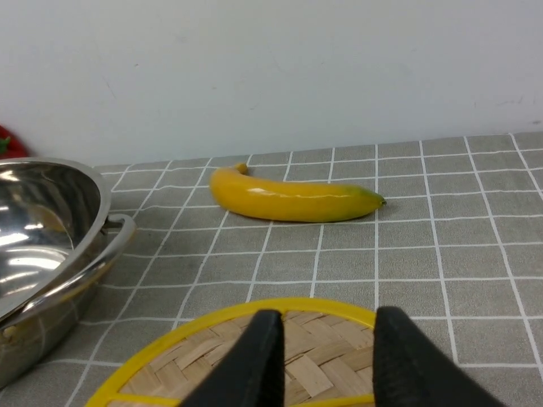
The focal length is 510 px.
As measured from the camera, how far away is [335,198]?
0.42 metres

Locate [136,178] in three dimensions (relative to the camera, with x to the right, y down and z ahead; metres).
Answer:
(-0.148, -0.027, 0.578)

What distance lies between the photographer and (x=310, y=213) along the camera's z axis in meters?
0.43

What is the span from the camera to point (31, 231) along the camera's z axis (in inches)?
19.05

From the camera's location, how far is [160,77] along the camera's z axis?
556mm

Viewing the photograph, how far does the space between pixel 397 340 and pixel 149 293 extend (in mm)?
329

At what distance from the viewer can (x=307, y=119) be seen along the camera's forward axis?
55.7 cm

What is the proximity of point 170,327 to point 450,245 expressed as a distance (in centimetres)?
21.4

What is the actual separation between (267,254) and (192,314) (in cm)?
8.0

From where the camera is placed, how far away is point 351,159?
0.53 metres

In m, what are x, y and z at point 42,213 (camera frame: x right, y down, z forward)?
(-0.206, 0.009, 0.483)

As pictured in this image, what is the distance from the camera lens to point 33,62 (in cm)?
57.1

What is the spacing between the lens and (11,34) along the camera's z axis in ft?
1.83

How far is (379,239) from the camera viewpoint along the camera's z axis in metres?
0.40

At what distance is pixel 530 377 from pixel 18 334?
289 millimetres

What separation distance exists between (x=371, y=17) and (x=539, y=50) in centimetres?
16.5

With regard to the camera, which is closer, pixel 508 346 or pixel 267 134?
pixel 508 346

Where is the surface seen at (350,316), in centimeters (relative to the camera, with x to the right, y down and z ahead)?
(4.8, 6.9, 30.9)

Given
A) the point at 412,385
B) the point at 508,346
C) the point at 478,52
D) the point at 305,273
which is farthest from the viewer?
the point at 478,52

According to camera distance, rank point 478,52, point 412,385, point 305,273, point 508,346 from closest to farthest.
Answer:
point 412,385 → point 508,346 → point 305,273 → point 478,52

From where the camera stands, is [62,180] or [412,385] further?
[62,180]

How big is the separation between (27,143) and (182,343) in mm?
423

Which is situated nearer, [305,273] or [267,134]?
[305,273]
